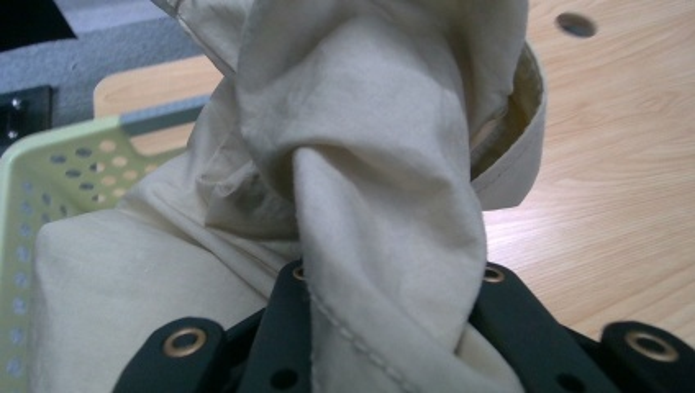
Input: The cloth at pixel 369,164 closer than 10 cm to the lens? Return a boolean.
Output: True
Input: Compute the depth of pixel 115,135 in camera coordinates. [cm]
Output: Around 23.3 cm.
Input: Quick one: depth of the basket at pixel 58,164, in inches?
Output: It's roughly 9.1 in from the lens.
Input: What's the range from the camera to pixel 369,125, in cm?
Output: It's roughly 7.5 cm from the lens.
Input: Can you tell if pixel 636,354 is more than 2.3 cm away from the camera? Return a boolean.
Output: True
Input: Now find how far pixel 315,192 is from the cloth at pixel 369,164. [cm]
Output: About 1.3 cm, straight-line.
